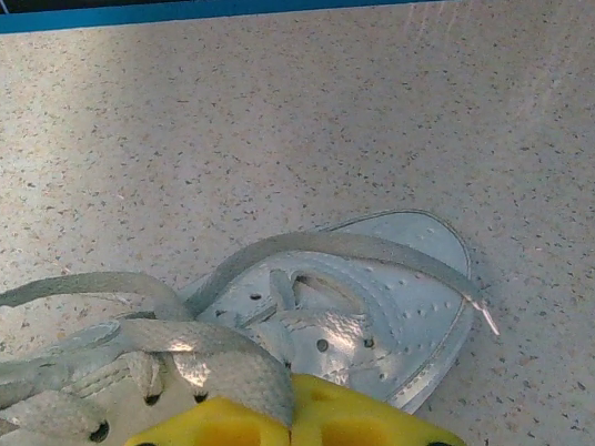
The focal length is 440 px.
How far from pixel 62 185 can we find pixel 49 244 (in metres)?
0.046

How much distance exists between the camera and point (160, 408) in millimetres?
96

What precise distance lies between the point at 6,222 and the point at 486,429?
270 millimetres

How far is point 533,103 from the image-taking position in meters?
0.328

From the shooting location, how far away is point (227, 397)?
0.078 meters

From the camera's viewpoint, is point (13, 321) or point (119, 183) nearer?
point (13, 321)

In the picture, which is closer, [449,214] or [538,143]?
[449,214]

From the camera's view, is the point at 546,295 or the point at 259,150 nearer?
the point at 546,295

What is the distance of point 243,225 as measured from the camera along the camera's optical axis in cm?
24.7

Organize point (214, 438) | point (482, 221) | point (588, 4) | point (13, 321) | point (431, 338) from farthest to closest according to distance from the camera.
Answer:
1. point (588, 4)
2. point (482, 221)
3. point (13, 321)
4. point (431, 338)
5. point (214, 438)

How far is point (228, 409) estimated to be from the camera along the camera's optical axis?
0.073 m

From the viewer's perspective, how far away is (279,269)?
15.2cm

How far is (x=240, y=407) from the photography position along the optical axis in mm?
74

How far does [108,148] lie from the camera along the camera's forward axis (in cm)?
28.8

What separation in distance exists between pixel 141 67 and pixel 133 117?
0.219ft

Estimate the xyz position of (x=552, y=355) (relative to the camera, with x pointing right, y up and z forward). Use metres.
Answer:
(0.118, -0.061, 0.201)

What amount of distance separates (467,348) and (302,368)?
11.4 cm

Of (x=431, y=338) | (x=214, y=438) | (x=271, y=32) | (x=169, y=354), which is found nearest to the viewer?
(x=214, y=438)

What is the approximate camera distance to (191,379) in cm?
9.6

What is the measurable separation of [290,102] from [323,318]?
22.8 centimetres

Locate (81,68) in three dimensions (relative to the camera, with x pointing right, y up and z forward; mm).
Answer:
(-176, 126, 349)

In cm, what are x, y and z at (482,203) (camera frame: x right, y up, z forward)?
(11.0, 1.1, 26.1)
